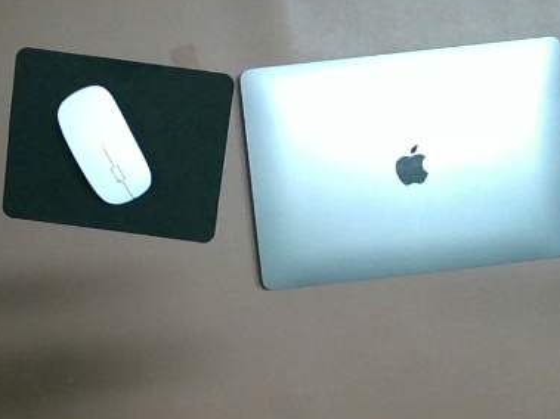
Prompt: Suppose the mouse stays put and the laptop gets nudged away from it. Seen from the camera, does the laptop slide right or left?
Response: right

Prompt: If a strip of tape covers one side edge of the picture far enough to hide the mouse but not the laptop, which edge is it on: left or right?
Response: left

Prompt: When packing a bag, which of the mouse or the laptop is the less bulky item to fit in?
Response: the mouse

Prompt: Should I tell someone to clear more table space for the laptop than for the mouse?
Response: yes

